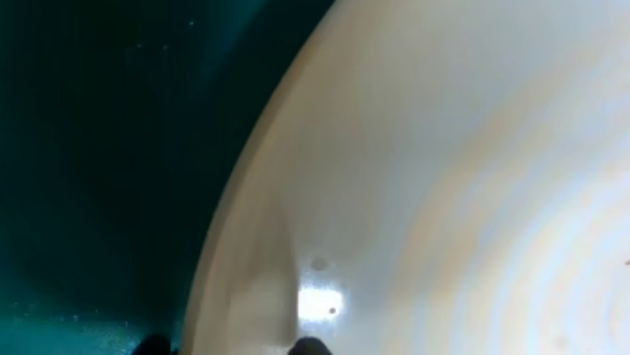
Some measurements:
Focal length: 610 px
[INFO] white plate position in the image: (531, 186)
